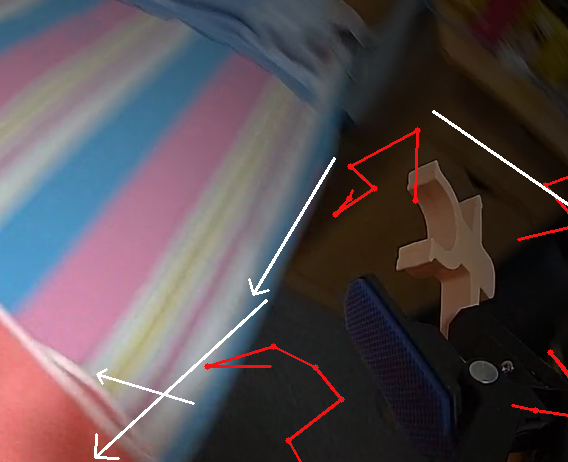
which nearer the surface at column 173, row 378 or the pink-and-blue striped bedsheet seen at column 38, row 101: surface at column 173, row 378
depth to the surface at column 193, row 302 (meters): 0.39
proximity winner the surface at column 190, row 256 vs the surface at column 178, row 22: surface at column 190, row 256
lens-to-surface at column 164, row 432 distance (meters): 0.33
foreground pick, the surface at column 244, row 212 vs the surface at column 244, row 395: surface at column 244, row 212
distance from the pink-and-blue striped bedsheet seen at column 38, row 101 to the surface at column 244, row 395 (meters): 0.74
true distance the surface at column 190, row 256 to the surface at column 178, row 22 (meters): 0.40
